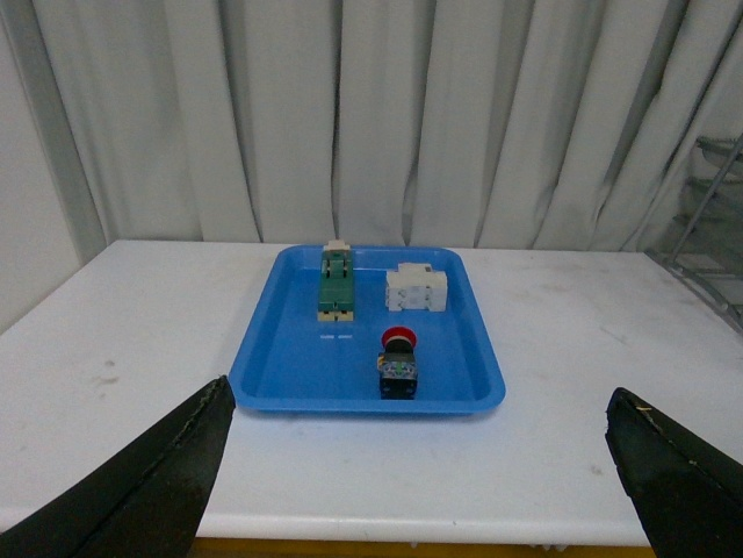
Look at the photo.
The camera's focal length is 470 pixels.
Query: How should I move, left or right, to get my gripper in line with the tray at (291, 362)?
Result: Left.
Query: How far does the arm still need to advance before the fingertips are even with the tray at (291, 362)?
Result: 12 inches.
